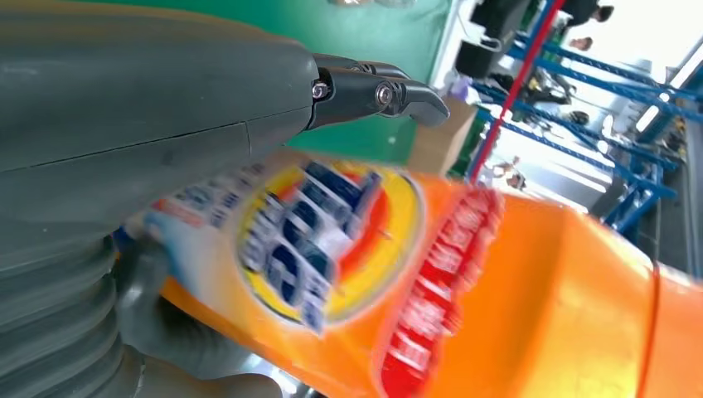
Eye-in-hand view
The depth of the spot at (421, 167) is 1.083 meters.
